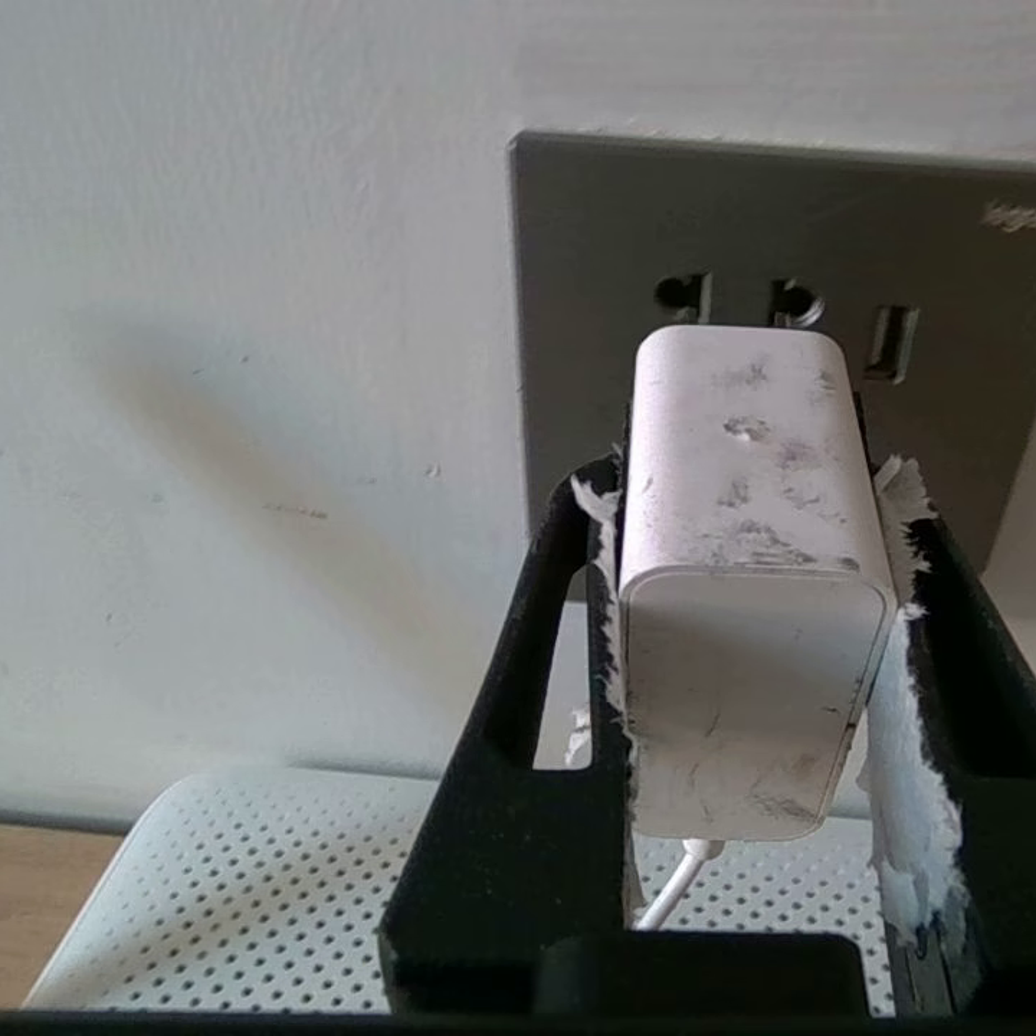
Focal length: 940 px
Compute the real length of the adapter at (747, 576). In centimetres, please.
approximately 6.7 cm
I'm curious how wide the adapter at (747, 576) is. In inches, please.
approximately 1.1 in
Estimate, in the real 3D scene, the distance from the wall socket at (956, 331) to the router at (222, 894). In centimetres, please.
approximately 20.0 cm
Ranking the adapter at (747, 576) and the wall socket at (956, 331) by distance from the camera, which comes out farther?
the wall socket
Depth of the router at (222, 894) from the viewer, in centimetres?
approximately 21.6 cm
